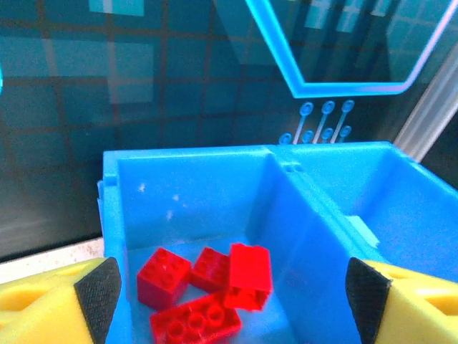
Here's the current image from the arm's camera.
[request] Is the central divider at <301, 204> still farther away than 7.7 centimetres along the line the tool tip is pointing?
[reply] yes
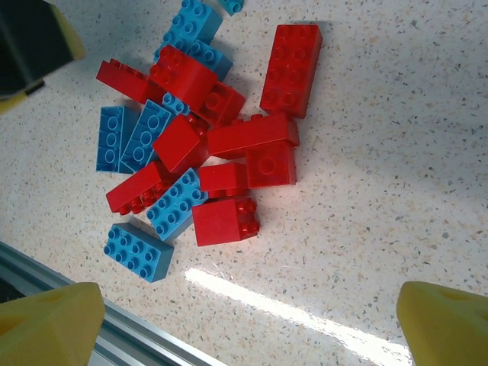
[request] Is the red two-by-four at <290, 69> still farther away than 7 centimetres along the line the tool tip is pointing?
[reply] yes
